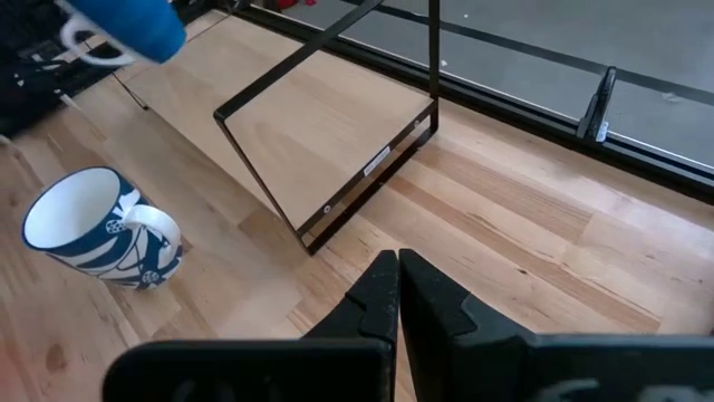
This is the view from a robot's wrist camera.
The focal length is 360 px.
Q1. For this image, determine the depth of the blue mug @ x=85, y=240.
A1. Around 276 millimetres.

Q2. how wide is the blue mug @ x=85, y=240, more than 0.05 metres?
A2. Yep.

